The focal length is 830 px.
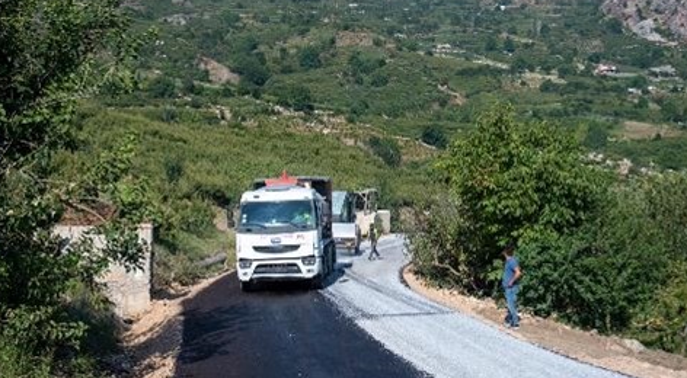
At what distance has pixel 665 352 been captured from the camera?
14.4 metres

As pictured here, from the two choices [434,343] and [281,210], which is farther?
[281,210]

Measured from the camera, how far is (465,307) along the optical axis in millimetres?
18839

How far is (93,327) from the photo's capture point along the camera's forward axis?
13723 millimetres

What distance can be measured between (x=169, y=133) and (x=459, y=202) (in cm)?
4200

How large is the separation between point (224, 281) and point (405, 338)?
12.8 m

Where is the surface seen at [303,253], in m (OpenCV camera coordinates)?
(-1.01, 1.64, 20.87)

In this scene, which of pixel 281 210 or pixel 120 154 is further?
pixel 281 210

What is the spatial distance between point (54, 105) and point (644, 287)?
11925 millimetres

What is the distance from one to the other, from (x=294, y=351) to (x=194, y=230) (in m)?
25.3

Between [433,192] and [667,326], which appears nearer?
[667,326]

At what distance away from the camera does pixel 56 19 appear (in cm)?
1070

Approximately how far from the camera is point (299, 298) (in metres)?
19.7

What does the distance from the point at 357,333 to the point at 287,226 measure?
7.53 m

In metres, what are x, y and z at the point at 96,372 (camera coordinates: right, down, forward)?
(-3.38, 2.53, 11.42)

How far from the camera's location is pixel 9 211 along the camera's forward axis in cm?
992

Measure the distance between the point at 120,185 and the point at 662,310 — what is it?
10957mm

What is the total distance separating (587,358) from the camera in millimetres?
12087

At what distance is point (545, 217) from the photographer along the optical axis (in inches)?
729

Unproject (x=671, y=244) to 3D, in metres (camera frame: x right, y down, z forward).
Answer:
(8.22, 1.40, 20.36)

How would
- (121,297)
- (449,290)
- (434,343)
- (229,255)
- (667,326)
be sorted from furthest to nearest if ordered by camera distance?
(229,255) → (449,290) → (121,297) → (667,326) → (434,343)

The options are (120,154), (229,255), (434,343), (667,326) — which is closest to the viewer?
(120,154)

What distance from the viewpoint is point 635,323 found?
16.3 metres
